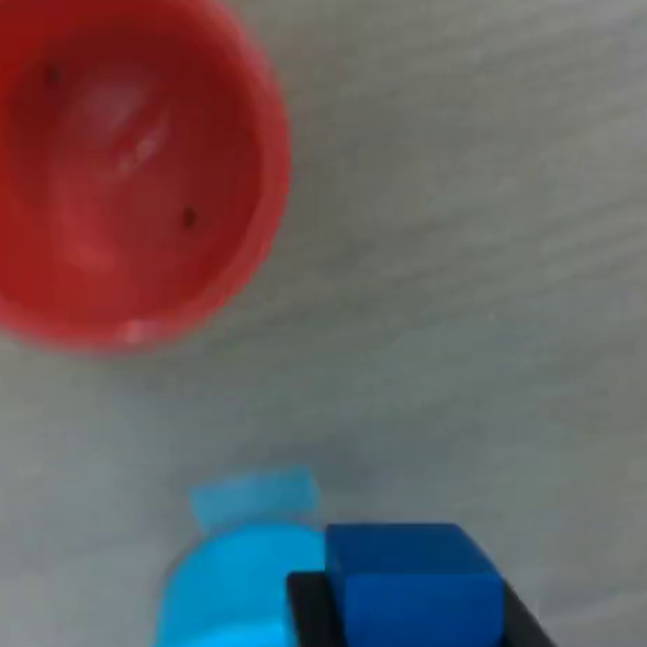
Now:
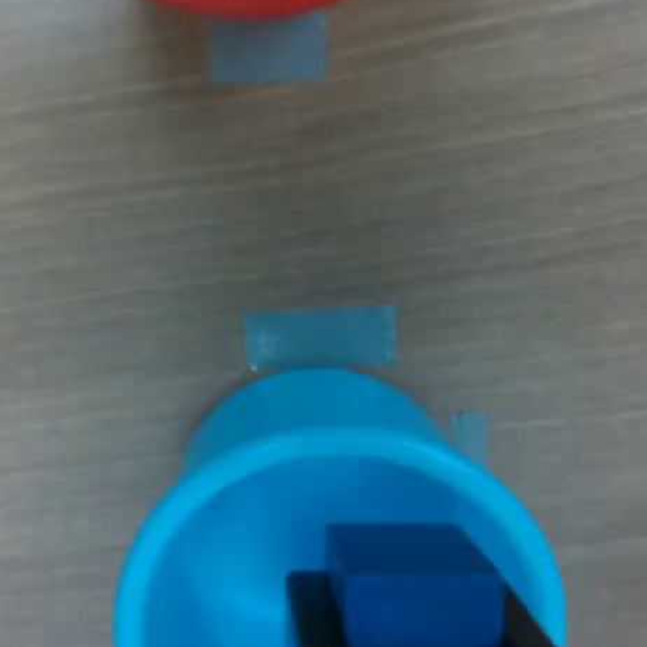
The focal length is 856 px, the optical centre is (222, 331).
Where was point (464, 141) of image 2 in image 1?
[340, 337]
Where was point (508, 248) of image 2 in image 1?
[394, 413]
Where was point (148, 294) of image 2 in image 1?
[107, 492]
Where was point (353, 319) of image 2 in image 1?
[279, 487]
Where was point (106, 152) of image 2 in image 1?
[52, 389]
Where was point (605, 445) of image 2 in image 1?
[508, 555]
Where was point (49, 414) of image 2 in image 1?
[43, 599]
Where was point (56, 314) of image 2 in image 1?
[35, 519]
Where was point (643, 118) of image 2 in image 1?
[482, 298]
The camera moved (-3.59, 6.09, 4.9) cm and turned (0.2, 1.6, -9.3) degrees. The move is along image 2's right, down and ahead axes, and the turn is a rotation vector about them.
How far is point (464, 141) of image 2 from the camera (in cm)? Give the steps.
Same point in image 1: (340, 337)
Lens distortion: small
Without the rotation = (340, 337) rotated by (-0.2, -1.6, 9.3) degrees = (313, 357)
Disparity in y = 357 - 141 = 216 px
Pixels from centre = 357 - 331 = 26 px
Depth = (focal length * move down - pixels from centre * move ahead) / disparity = (856 * 6.09 - 26 * 4.9) / 216 = (5213.04 - 127.4) / 216 = 5085.64 / 216 = 23.5 cm
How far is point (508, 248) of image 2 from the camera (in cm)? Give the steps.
Same point in image 1: (394, 413)
Lens distortion: small
Without the rotation = (394, 413) rotated by (-0.2, -1.6, 9.3) degrees = (354, 440)
Disparity in y = 440 - 248 = 192 px
Pixels from centre = 440 - 331 = 109 px
Depth = (focal length * move down - pixels from centre * move ahead) / disparity = (856 * 6.09 - 109 * 4.9) / 192 = (5213.04 - 534.1) / 192 = 4678.94 / 192 = 24.4 cm
